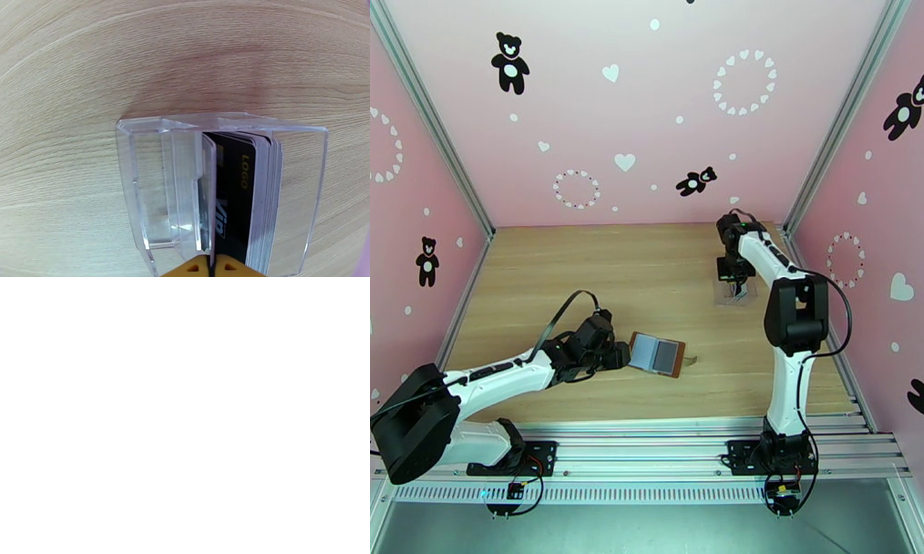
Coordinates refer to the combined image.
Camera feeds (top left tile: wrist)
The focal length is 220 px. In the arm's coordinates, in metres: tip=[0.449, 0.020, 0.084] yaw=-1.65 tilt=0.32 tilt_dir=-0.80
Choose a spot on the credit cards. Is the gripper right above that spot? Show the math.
Credit cards: pixel (263, 202)
Where the gripper would land: (191, 200)
Gap right in the picture ≈ 0.023 m
Gap up in the picture ≈ 0.028 m
Picture right, in the arm's axes = (cos(yaw), sin(yaw)) = (cos(-1.65), sin(-1.65)) = (-0.079, -0.997)
Picture up, in the arm's axes = (-sin(yaw), cos(yaw)) = (0.997, -0.079)
Move = gap right × picture right + gap up × picture up = 0.023 × (-0.079, -0.997) + 0.028 × (0.997, -0.079) = (0.026, -0.025) m
New position = tip + move = (0.449, 0.020) + (0.026, -0.025) = (0.475, -0.005) m
Distance to move = √(0.026² + (-0.025)²) = 0.036 m
Lined up (within 0.02 m)? 0.036 ≥ 0.02, so no
